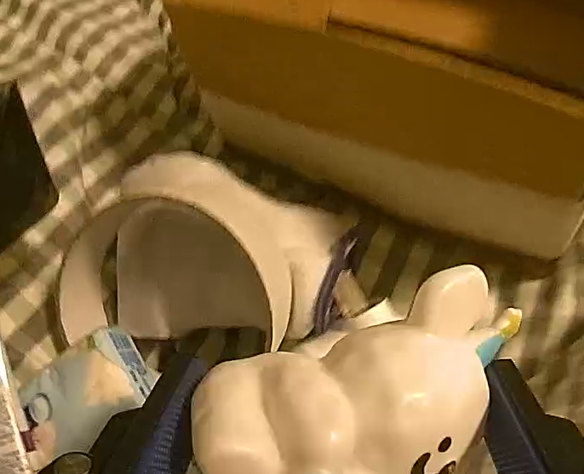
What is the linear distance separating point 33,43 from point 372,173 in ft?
0.69

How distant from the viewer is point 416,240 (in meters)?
0.24

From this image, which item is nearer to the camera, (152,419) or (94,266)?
(152,419)

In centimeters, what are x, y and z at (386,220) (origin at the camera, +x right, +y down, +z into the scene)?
(4.5, -0.8, 24.6)

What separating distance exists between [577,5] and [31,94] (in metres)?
0.34

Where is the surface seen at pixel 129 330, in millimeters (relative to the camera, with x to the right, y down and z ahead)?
(-66, 38, 204)

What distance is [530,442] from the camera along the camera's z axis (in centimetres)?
7.7

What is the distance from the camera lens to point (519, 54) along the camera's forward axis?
11.54 inches

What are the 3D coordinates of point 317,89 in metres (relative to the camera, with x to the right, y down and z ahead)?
(0.009, -0.054, 0.189)

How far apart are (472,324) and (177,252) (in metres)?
0.12

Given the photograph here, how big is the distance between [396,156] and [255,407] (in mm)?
128

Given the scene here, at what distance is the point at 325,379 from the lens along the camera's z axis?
0.09 m

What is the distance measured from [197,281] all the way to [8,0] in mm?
259

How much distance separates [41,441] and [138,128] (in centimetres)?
17.8

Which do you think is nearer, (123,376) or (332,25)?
(123,376)

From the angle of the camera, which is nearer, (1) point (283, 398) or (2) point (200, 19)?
(1) point (283, 398)

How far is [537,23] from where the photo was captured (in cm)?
30.6

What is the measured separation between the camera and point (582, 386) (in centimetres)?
15.6

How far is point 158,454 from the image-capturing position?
8.3 centimetres

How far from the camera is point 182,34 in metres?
0.21

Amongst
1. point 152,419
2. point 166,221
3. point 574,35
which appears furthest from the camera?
point 574,35

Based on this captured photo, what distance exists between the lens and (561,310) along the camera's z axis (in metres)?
0.20

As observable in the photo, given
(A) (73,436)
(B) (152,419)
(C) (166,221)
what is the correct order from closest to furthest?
(B) (152,419)
(A) (73,436)
(C) (166,221)
